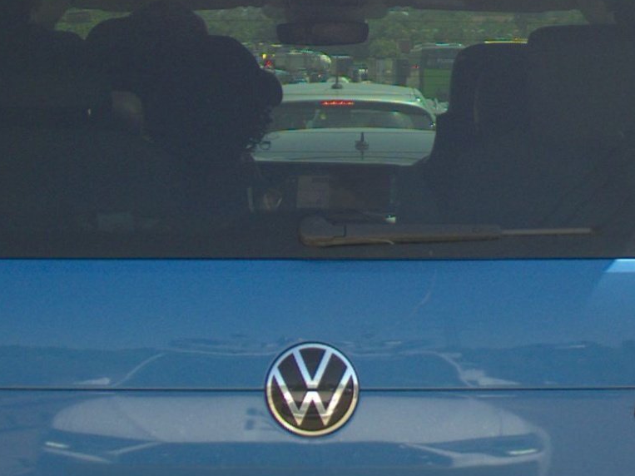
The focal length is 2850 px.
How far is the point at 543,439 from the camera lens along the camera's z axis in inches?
158

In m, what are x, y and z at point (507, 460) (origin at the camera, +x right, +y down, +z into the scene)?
(0.27, 0.31, 4.03)

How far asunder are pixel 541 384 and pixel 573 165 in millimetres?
333

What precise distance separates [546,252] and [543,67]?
0.90 ft

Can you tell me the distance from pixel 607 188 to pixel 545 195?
0.49 ft

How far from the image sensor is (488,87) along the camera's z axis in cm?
417

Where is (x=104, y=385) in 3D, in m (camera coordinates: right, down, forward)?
(-0.30, 0.21, 4.05)

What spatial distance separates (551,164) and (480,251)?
17 centimetres

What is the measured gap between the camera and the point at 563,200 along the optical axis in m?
4.22

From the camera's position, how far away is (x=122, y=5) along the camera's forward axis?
13.4 ft

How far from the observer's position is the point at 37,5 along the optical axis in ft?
13.5

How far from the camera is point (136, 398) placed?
13.2ft

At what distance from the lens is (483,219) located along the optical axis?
162 inches

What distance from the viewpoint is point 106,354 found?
405cm

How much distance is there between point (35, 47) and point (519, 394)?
86 centimetres

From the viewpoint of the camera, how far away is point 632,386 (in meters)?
4.02

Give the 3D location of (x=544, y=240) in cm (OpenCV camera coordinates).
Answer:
(32, 0, 407)

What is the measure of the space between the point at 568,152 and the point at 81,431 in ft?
2.62
